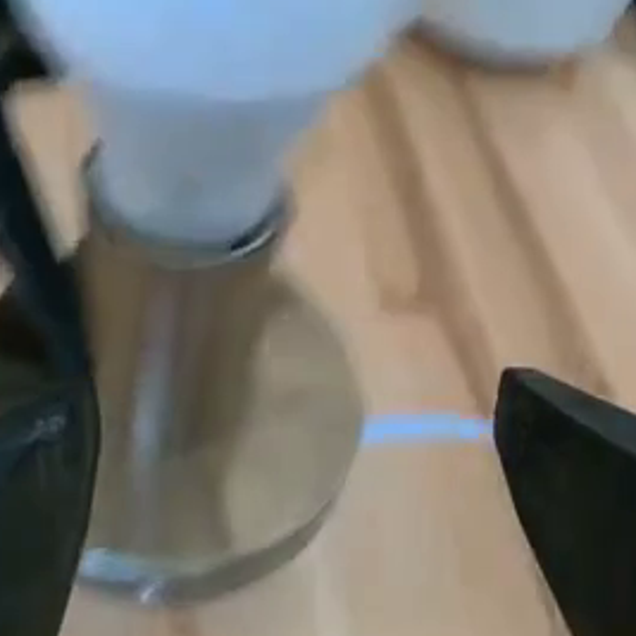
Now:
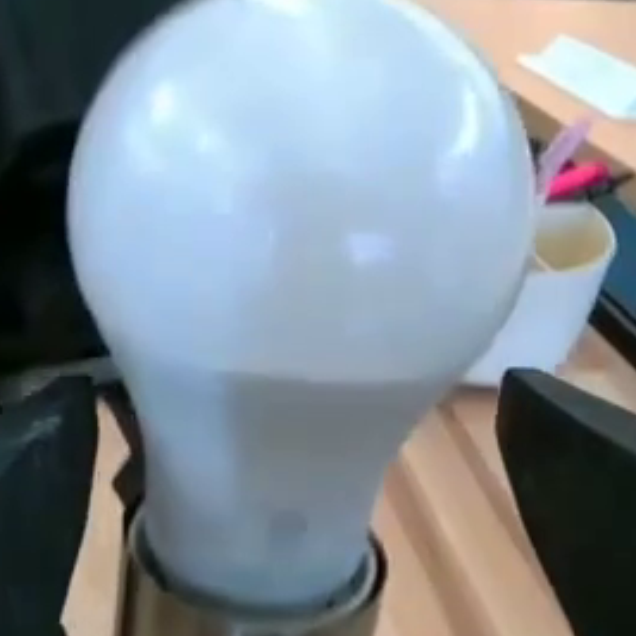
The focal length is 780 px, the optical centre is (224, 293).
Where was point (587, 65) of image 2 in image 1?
out of view
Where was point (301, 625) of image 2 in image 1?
moved
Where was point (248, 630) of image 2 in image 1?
moved
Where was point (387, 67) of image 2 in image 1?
out of view
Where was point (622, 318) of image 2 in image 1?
out of view
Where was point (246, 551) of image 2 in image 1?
moved
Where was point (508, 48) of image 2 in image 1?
out of view
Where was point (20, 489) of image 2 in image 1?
on the gripper
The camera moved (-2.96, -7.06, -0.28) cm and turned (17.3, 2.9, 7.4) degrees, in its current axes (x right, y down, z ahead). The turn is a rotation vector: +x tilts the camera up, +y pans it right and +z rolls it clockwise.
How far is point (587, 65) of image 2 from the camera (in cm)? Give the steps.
Same point in image 1: out of view, so can't triangulate
Estimated depth: about 81.1 cm
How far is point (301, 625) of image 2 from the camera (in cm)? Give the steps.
Same point in image 1: it moved, so can't triangulate
Estimated depth: about 10.3 cm
